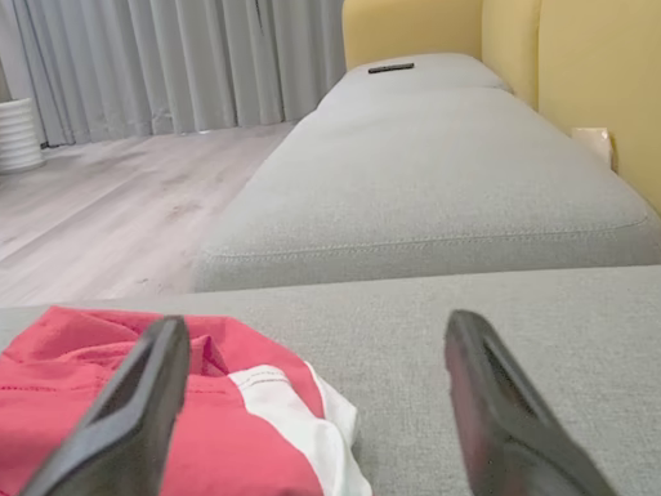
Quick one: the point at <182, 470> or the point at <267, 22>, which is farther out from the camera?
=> point at <267, 22>
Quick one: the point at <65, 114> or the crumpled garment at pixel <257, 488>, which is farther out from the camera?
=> point at <65, 114>
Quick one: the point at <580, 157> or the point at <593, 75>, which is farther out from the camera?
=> point at <593, 75>
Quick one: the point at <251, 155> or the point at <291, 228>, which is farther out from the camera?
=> point at <251, 155>
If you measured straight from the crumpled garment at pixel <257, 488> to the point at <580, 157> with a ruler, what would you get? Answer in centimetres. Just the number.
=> 82.0
